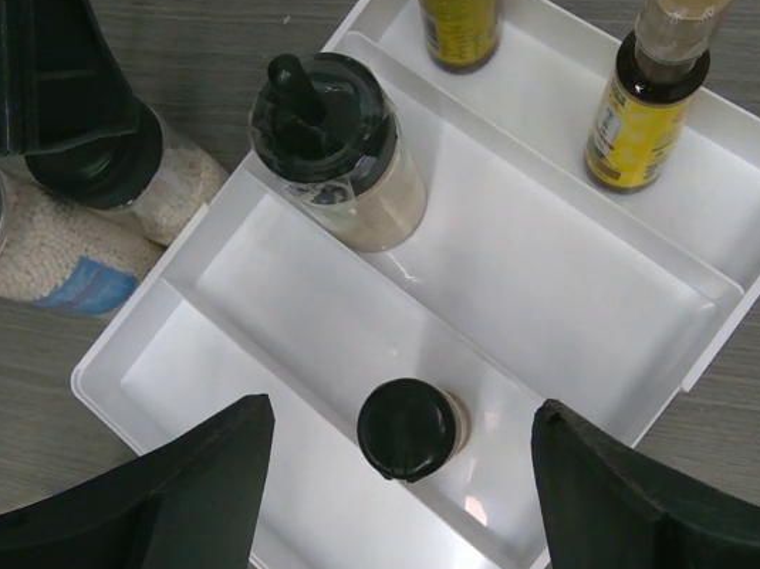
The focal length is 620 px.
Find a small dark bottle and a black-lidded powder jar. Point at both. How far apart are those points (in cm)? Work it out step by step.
Small dark bottle: pixel (408, 427), depth: about 24.6 cm
Black-lidded powder jar: pixel (333, 146), depth: about 26.3 cm
Gap across the image: about 12.2 cm
Depth gap = 26.3 - 24.6 = 1.7 cm
Total distance = sqrt(gap across the image^2 + depth gap^2) = sqrt(12.2^2 + 1.7^2) = 12.3 cm
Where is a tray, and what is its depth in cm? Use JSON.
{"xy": [610, 295], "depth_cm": 34.3}
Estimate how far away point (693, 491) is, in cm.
8.8
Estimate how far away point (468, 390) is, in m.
0.350
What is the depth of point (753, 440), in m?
0.323
